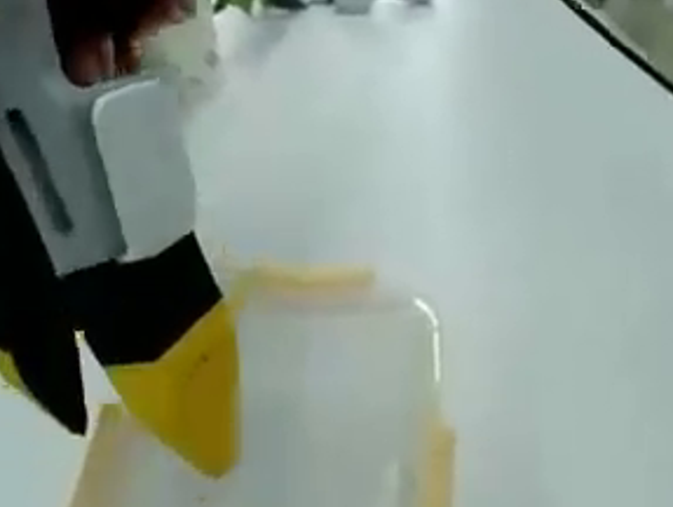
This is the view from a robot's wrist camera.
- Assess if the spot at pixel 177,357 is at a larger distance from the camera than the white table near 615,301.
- no
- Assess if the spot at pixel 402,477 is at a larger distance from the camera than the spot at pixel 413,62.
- no
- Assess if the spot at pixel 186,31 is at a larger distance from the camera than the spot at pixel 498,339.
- yes
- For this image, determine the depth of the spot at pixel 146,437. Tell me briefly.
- Approximately 22.3 centimetres.
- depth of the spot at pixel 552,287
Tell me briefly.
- Depth: 25.1 centimetres.
